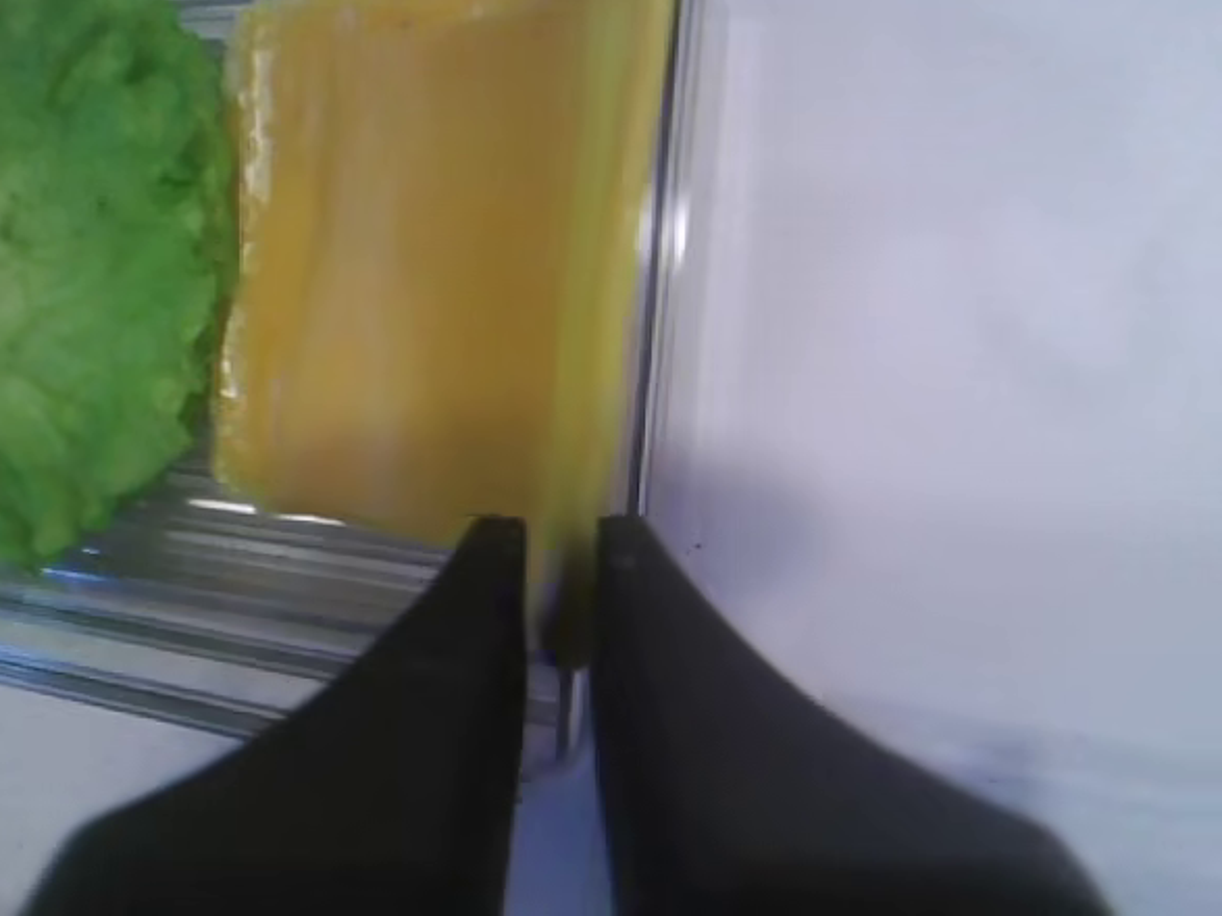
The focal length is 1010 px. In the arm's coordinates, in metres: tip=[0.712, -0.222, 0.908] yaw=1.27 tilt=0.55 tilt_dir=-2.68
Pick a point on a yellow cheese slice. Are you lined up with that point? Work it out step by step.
Yellow cheese slice: at (429, 250)
Where the gripper would land: (571, 587)
Gap right in the image ≈ -0.033 m
Gap up in the image ≈ 0.046 m
Image right, in the arm's axes = (cos(yaw), sin(yaw)) = (cos(1.27), sin(1.27)) = (0.296, 0.955)
Image up, in the arm's axes = (-sin(yaw), cos(yaw)) = (-0.955, 0.296)
Move = gap right × image right + gap up × image up = -0.033 × (0.296, 0.955) + 0.046 × (-0.955, 0.296) = (-0.054, -0.018) m
New position = tip + move = (0.712, -0.222) + (-0.054, -0.018) = (0.658, -0.240) m
Length of the move = √((-0.054)² + (-0.018)²) = 0.057 m
Lined up (within 0.02 m)? 0.057 ≥ 0.02, so no
